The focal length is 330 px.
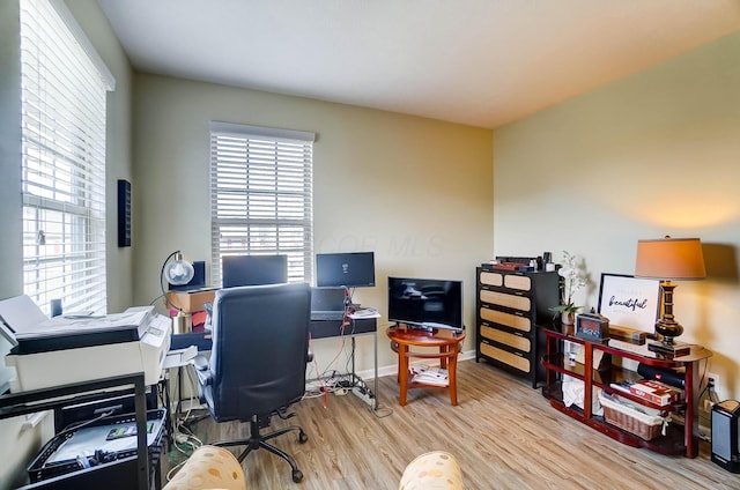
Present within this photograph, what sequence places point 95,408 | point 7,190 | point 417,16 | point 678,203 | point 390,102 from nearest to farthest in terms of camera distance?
point 7,190, point 95,408, point 417,16, point 678,203, point 390,102

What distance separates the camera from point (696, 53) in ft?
7.71

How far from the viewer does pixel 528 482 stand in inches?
74.5

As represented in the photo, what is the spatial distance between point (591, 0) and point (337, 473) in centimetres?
311

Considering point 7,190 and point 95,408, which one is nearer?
point 7,190

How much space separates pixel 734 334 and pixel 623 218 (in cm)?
105

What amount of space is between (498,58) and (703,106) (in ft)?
4.80

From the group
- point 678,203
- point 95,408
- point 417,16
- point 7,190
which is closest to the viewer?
point 7,190

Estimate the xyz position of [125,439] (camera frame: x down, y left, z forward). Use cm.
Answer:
(79, 99, 134)

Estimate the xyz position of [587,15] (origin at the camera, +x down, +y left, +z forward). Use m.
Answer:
(-1.38, -1.31, 1.98)

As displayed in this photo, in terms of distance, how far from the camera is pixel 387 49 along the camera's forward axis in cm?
232

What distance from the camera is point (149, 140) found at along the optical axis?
2.63m

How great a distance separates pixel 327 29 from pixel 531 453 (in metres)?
3.05

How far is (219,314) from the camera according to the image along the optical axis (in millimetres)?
1732

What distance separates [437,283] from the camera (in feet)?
9.89

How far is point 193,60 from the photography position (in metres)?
2.46

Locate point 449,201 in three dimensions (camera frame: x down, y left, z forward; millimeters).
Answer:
(-498, -910, 3787)

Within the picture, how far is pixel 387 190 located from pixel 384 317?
4.38 feet

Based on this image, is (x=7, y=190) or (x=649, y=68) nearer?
(x=7, y=190)

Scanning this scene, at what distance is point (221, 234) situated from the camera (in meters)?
2.87

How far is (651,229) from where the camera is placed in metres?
2.61

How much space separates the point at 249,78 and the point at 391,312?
240cm

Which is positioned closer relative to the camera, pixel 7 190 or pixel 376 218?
pixel 7 190
